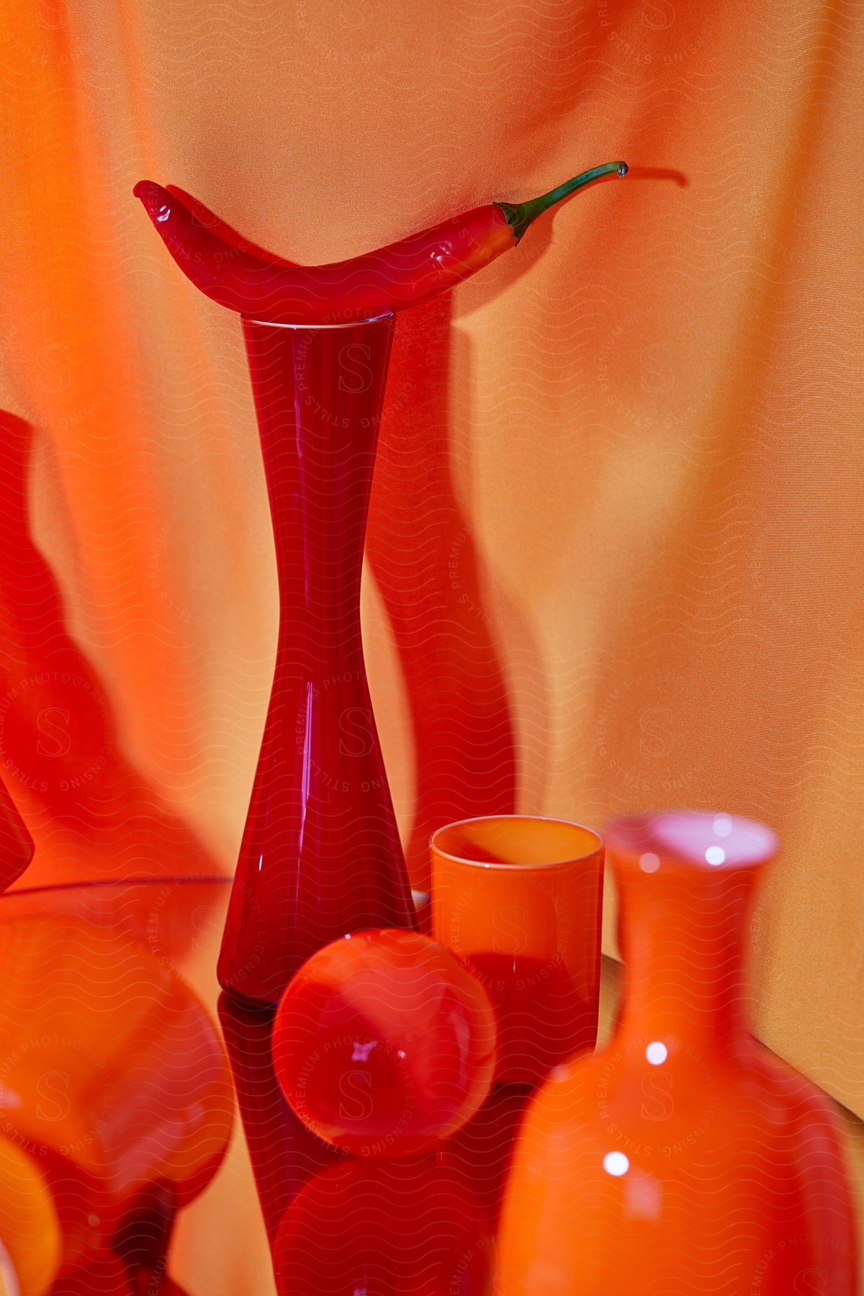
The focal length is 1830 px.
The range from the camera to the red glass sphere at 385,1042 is 58.3 cm.
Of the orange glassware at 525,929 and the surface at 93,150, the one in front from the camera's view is the orange glassware at 525,929.
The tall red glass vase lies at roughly 69.8 cm from the camera.
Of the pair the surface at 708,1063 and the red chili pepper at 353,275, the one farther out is the red chili pepper at 353,275.
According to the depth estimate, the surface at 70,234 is 75.9 cm from the camera.
